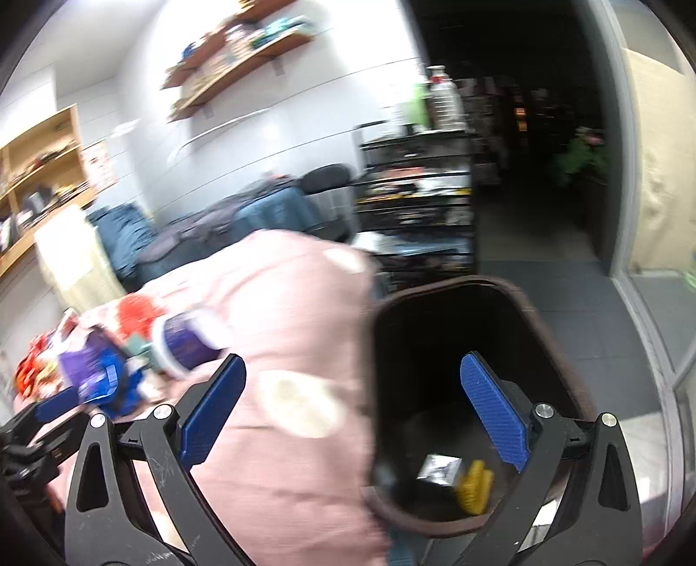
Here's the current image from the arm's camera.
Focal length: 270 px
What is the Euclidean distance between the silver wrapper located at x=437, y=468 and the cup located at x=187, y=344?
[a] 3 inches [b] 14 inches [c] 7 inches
b

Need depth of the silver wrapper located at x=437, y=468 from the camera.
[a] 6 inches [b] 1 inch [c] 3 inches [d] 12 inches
d

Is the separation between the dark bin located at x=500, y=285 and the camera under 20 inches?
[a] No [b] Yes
b

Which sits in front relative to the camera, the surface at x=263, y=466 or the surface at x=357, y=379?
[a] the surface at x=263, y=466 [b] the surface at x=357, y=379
a

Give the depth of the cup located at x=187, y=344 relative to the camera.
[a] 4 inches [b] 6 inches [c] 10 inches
c

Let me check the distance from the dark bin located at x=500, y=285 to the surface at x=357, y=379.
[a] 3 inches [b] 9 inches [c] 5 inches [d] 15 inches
b

